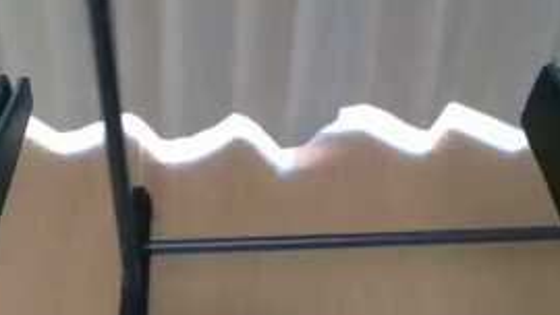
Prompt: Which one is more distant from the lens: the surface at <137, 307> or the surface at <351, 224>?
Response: The farther one is the surface at <351, 224>.

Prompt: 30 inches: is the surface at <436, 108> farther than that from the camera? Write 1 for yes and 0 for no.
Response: 1

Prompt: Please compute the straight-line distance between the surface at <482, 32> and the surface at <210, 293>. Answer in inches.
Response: That's roughly 24.8 inches.

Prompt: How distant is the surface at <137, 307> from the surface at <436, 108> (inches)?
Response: About 25.4 inches, straight-line.

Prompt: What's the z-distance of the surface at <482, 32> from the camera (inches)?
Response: Close to 46.3 inches.

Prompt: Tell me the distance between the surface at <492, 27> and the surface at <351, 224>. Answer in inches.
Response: It comes to 16.2 inches.

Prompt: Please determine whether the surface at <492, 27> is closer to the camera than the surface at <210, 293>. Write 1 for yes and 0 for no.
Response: 0

